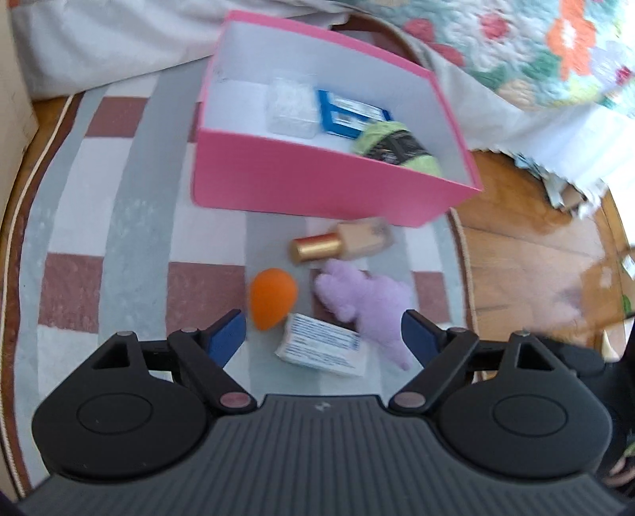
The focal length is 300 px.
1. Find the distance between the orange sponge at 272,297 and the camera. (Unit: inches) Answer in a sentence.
The range from the camera to the orange sponge at 272,297 is 9.3 inches.
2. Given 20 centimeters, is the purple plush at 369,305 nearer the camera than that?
no
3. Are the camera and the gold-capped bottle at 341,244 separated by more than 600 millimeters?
no
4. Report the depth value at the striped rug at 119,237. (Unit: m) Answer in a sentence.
From the viewpoint of this photo, the striped rug at 119,237 is 0.228 meters away.
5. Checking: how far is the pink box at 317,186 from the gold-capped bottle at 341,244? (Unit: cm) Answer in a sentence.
The distance from the pink box at 317,186 to the gold-capped bottle at 341,244 is 6.4 centimeters.
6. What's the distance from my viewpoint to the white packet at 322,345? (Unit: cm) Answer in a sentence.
From the lens, the white packet at 322,345 is about 24.9 centimeters away.
